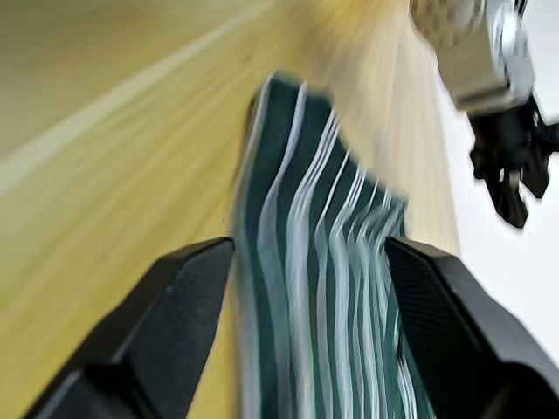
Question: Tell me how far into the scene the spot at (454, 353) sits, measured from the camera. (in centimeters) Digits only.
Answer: 6.0

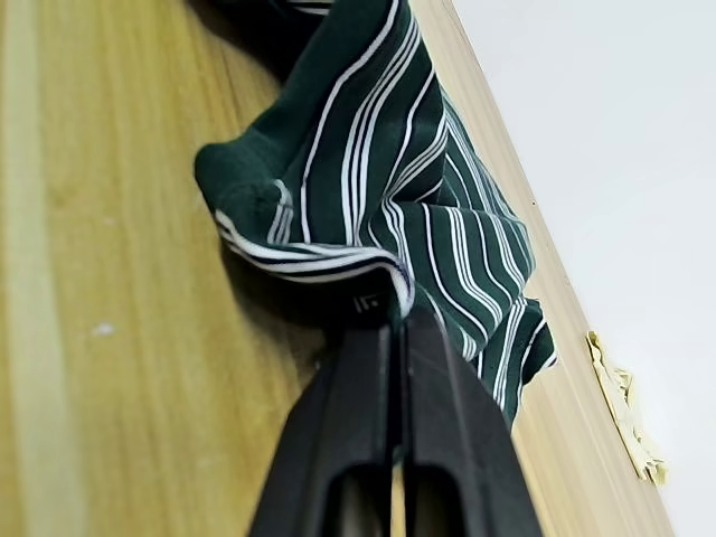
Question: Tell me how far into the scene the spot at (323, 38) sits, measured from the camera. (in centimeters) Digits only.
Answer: 10.8

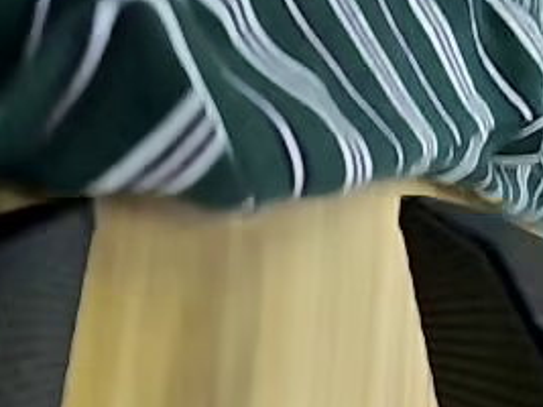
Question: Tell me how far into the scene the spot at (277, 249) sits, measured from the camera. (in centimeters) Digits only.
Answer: 17.2

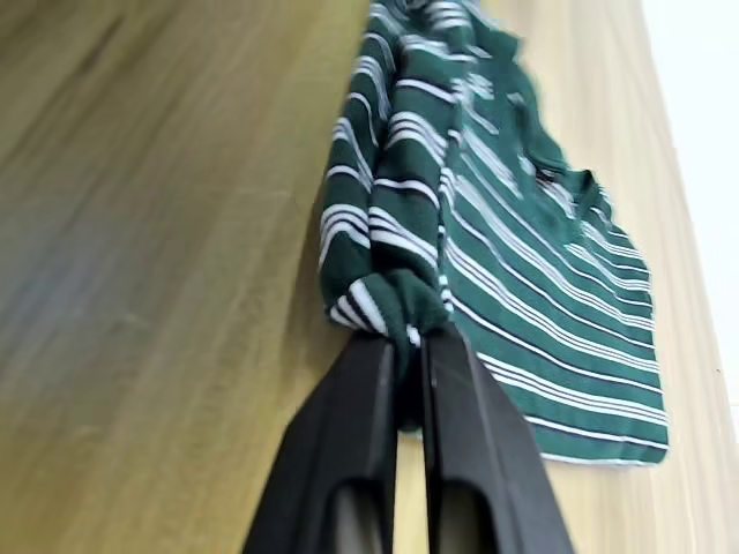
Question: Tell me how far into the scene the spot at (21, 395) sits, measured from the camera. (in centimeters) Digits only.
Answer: 7.8

